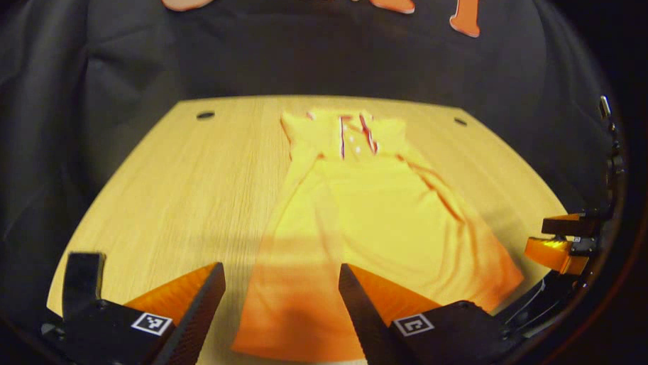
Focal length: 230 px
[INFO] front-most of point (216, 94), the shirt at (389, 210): shirt at (389, 210)
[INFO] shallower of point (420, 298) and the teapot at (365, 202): Teapot not visible
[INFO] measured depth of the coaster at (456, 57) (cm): No coaster in this image
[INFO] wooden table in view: Yes
